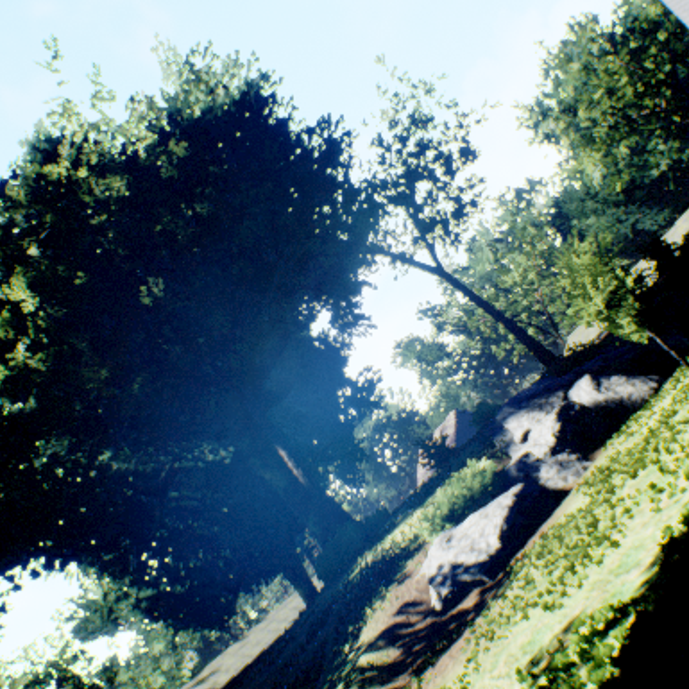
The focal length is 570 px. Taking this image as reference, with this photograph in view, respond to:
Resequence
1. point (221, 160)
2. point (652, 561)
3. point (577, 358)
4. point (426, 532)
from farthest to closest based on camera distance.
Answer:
point (221, 160)
point (577, 358)
point (426, 532)
point (652, 561)

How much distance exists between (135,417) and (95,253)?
8.88 meters

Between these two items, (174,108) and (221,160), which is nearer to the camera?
(174,108)

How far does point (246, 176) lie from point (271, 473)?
16446 mm

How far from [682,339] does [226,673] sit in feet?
138

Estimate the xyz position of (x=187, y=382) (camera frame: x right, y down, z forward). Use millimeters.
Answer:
(-7671, 1720, 28410)

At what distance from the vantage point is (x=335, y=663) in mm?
14460

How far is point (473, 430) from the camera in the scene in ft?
249

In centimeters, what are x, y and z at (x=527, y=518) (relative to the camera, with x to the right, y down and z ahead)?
(448, 418, 1419)

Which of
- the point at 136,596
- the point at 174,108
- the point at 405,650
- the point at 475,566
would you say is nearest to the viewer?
the point at 405,650

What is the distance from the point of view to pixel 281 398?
120ft

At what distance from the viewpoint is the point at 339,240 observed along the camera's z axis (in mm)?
34628

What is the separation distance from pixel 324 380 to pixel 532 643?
35904 millimetres

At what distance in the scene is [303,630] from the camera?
831 inches

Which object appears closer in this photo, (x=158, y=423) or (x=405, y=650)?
(x=405, y=650)

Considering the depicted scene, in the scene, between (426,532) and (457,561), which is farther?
(426,532)

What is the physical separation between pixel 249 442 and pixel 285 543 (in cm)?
1706

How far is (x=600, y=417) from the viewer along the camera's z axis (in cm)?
1761

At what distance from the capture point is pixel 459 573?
13.2 meters

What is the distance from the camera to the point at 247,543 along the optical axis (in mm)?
43581

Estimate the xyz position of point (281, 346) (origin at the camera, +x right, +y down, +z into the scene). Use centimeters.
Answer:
(-372, -3, 3459)

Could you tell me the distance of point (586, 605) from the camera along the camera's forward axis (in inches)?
249

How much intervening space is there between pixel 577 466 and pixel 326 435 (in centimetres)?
3804
